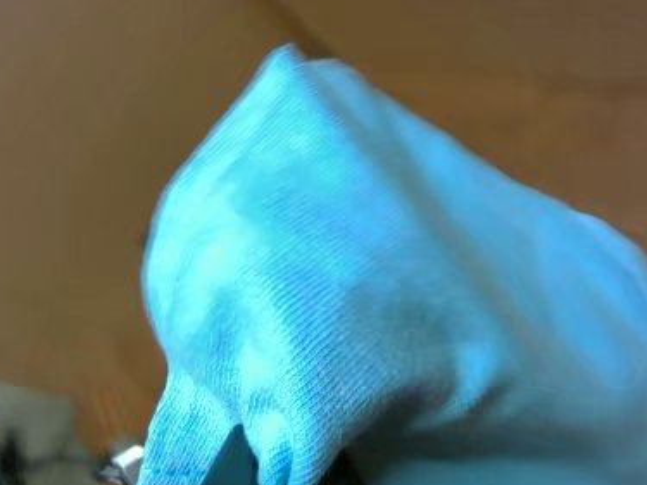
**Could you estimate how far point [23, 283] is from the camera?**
857 mm

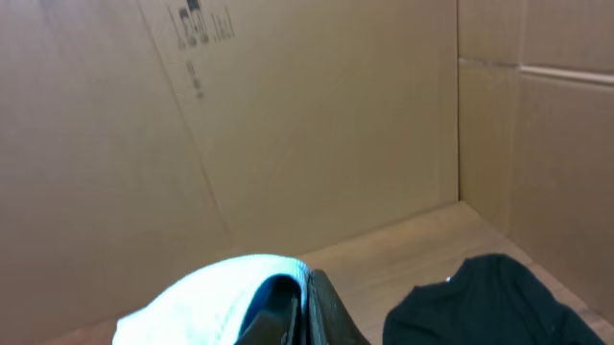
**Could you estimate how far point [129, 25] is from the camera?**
550 mm

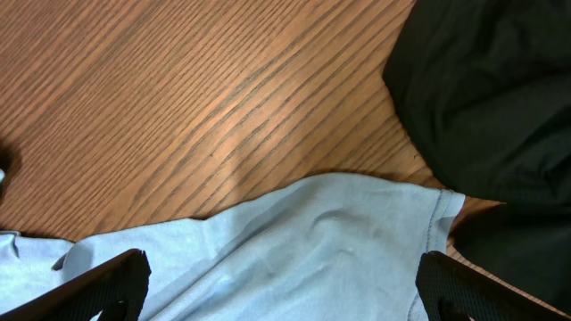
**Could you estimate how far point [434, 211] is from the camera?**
210 mm

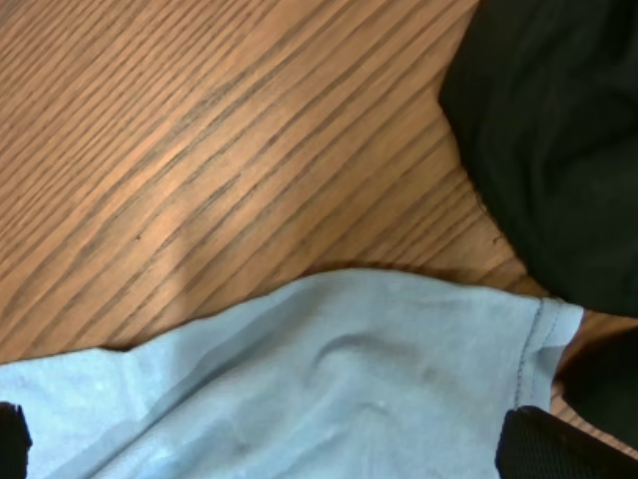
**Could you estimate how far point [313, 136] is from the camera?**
208 mm

